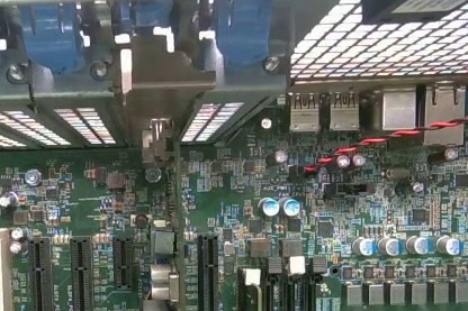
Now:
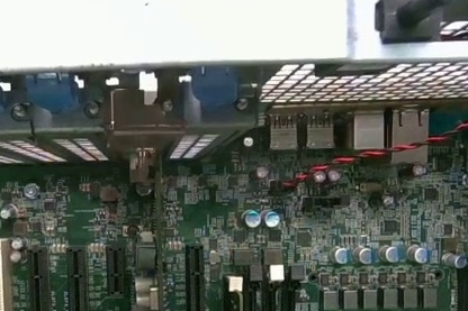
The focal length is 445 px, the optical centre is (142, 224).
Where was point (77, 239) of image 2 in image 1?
[81, 229]
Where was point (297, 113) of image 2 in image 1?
[319, 93]
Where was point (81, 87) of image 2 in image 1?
[87, 45]
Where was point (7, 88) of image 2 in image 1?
[2, 46]
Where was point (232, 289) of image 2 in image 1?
[249, 282]
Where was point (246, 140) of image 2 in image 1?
[264, 122]
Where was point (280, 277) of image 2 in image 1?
[301, 270]
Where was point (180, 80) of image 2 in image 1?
[200, 37]
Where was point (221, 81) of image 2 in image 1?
[250, 32]
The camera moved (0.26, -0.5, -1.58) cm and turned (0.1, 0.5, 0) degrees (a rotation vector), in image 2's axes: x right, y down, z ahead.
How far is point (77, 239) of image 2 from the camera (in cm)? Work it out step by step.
Same point in image 1: (81, 229)
Lens distortion: small
Without the rotation = (81, 229) rotated by (-0.1, -0.5, 0) degrees = (77, 230)
Parallax in y = 230 − 239 = -9 px, too small to triangulate
Estimated depth ≈ 23.3 cm
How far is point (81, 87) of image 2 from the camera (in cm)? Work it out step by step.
Same point in image 1: (87, 45)
Lens distortion: small
Without the rotation = (87, 45) rotated by (-0.1, -0.5, 0) degrees = (83, 46)
Parallax in y = 46 − 87 = -41 px
Pixels from centre = 46 − 224 = -178 px
Depth = (focal length × move down − pixels from centre × move ahead) / parallax = (445 × (-0.5) − (-178) × (-1.58)) / (-41) = (-222.5 − 281.24) / (-41) = -503.74 / (-41) = 12.3 cm
